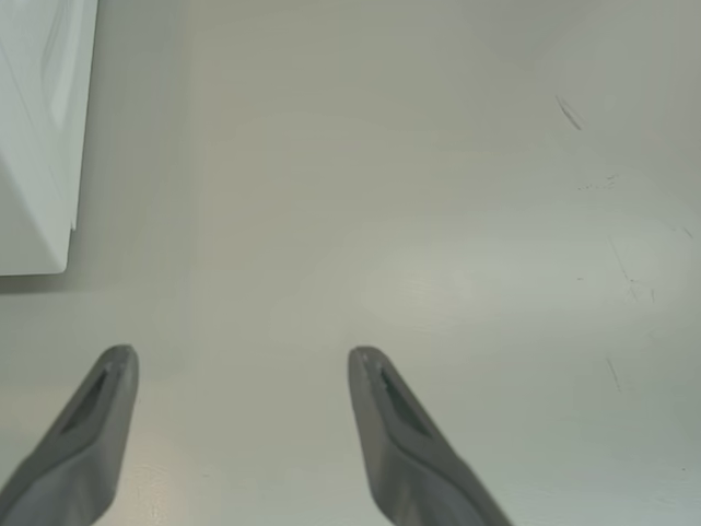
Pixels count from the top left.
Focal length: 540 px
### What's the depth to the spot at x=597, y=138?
About 596 millimeters.

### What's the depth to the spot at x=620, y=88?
About 648 millimeters.

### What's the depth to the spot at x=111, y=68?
About 542 millimeters.

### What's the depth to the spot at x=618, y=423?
About 418 millimeters.

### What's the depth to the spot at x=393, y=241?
About 476 millimeters.

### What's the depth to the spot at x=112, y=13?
About 594 millimeters.

